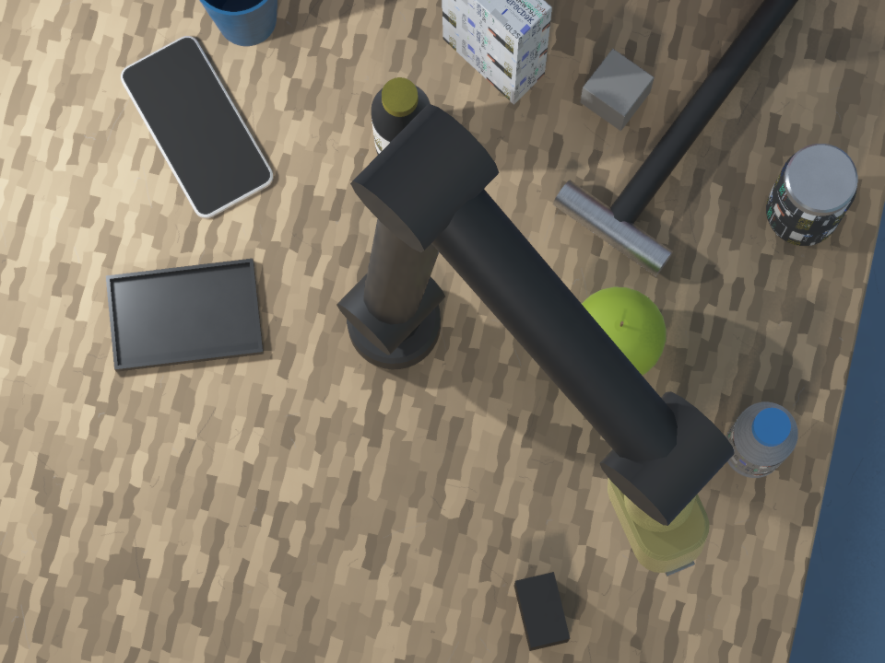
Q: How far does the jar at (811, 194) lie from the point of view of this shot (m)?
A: 1.85
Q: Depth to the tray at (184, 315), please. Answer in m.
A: 1.95
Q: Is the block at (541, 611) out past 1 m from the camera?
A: Yep
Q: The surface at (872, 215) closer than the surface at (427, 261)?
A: Nope
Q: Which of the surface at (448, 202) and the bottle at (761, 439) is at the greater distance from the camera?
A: bottle at (761, 439)
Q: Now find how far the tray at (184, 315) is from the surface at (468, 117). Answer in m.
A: 0.31
